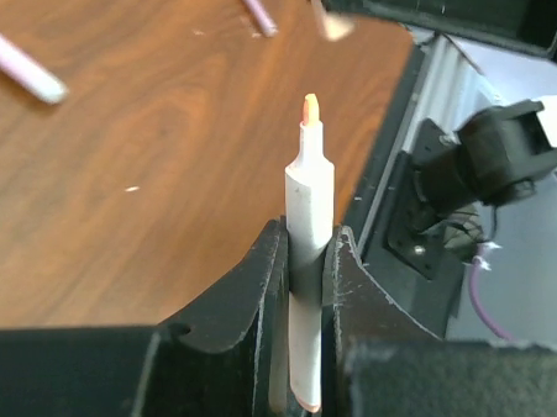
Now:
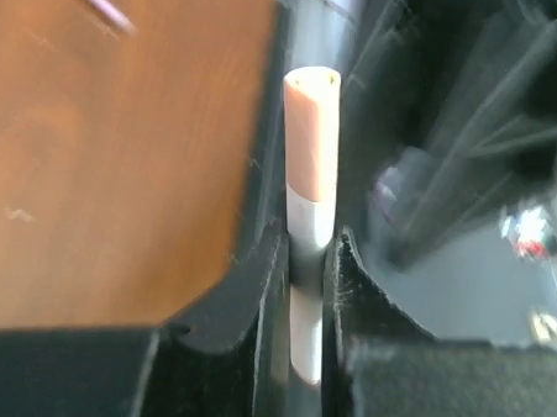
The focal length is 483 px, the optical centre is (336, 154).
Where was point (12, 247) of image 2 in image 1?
[121, 220]
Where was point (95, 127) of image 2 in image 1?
[222, 124]
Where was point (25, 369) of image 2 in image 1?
on the gripper
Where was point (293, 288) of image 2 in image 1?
moved
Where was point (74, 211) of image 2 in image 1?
[183, 201]
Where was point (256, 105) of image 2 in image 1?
[373, 141]
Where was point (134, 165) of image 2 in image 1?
[247, 171]
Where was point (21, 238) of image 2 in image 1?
[130, 214]
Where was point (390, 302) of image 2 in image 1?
on the gripper
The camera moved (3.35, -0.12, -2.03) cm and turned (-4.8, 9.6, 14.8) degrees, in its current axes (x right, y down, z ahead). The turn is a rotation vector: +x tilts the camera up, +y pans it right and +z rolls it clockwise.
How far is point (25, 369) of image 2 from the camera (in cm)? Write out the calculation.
In image 1: it moves with the camera, so can't triangulate
Estimated depth ≈ 3.2 cm
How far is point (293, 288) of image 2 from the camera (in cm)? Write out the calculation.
In image 1: it moved, so can't triangulate
Estimated depth ≈ 12.8 cm
